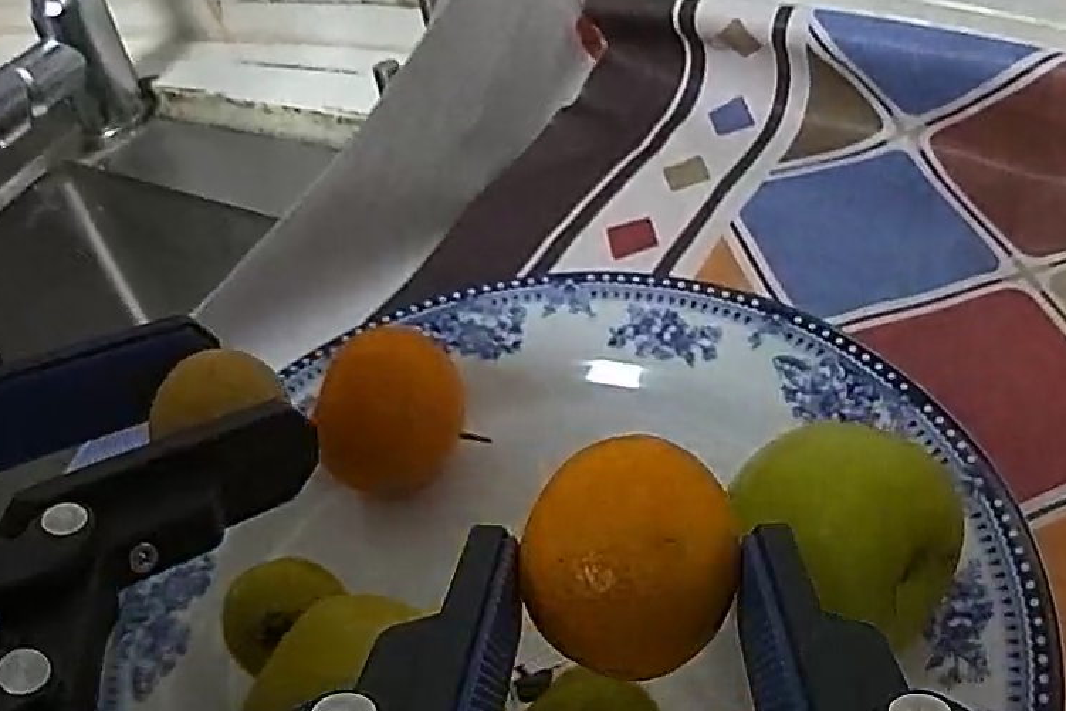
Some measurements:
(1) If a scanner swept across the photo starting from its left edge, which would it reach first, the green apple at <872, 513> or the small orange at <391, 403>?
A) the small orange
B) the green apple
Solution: A) the small orange
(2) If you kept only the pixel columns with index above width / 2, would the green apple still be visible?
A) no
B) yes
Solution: B) yes
